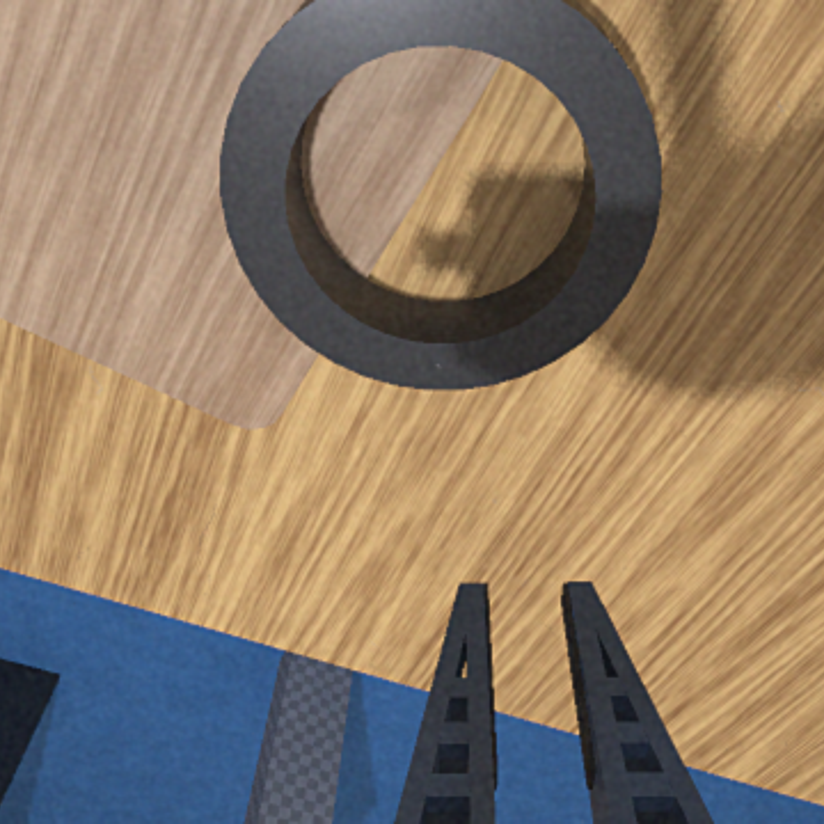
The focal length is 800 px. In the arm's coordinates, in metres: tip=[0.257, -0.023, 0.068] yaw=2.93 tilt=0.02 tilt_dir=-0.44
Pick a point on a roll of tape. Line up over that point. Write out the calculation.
Roll of tape: pixel (399, 321)
Spot straight below the gripper: (496, 210)
Offset right in the picture ~ -0.027 m
Offset up in the picture ~ -0.025 m
Picture right, in the arm's axes = (cos(yaw), sin(yaw)) = (cos(2.93), sin(2.93)) = (-0.978, 0.210)
Picture up, in the arm's axes = (-sin(yaw), cos(yaw)) = (-0.210, -0.978)
Move = offset right * picture right + offset up * picture up = -0.027 * (-0.978, 0.210) + (-0.025) * (-0.210, -0.978) = (0.032, 0.019) m
Goal = tip + move = (0.257, -0.023) + (0.032, 0.019) = (0.289, -0.004) m
Length of the move = sqrt(0.032**2 + 0.019**2) = 0.037 m
Lined up before the move (within 0.02 m)? 0.037 >= 0.02, so no
